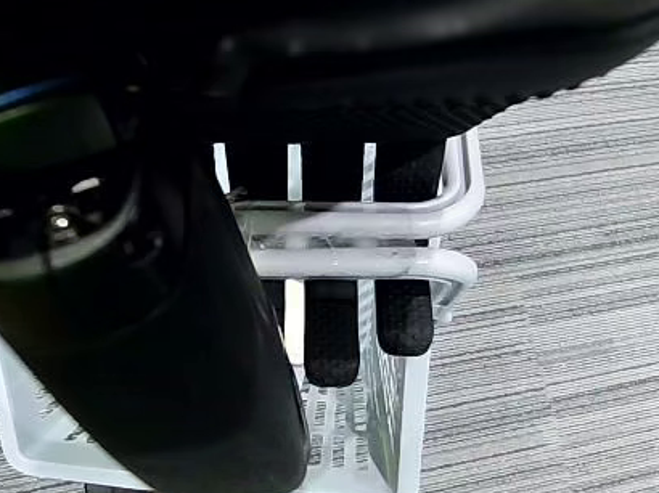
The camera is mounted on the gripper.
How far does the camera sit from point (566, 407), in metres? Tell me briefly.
The range from the camera to point (566, 407) is 0.583 meters.

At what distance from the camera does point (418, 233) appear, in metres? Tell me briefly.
Point (418, 233) has a depth from the camera of 0.111 meters.

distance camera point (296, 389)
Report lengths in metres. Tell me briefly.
The z-distance from the camera to point (296, 389) is 0.081 meters.

